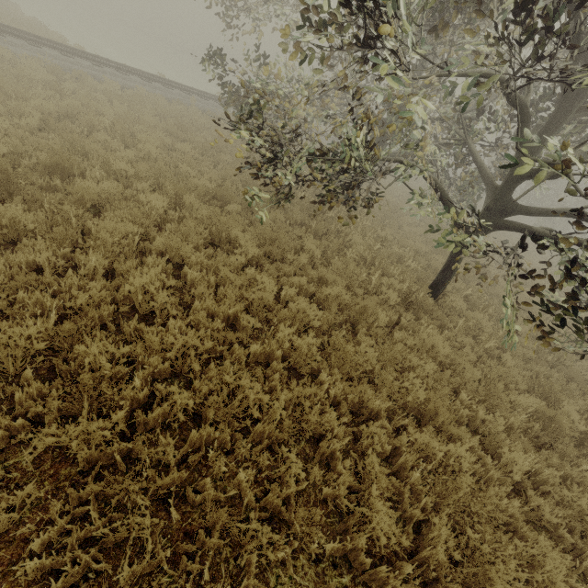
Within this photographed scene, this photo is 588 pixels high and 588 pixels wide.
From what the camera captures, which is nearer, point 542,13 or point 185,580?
point 185,580

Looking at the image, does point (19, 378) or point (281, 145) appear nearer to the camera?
point (19, 378)

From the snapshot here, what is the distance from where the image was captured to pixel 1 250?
4.58 metres

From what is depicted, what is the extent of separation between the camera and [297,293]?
661cm

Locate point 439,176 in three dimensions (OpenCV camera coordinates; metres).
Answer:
(3.28, -2.63, 6.61)

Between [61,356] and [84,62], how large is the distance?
1811 cm

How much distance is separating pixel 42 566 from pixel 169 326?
8.46ft

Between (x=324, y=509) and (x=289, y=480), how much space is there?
596 mm

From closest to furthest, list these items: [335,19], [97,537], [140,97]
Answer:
[97,537] < [335,19] < [140,97]

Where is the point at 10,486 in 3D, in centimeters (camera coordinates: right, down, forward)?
(-251, 170, 260)

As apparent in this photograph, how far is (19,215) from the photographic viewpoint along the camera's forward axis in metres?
4.64

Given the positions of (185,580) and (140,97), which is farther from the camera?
(140,97)

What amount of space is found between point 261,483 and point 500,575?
2.50 m

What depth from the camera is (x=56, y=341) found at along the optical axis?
3.46m

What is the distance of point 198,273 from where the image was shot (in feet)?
17.7

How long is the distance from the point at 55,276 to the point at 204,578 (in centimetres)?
423

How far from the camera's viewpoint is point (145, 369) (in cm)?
376

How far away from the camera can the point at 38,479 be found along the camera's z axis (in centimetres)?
271

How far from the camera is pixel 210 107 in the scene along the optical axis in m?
18.9

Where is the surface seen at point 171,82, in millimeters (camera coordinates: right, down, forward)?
(-7959, -13742, 19078)

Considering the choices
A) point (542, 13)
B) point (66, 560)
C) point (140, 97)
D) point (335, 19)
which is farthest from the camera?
point (140, 97)

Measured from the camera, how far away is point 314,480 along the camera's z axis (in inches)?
142
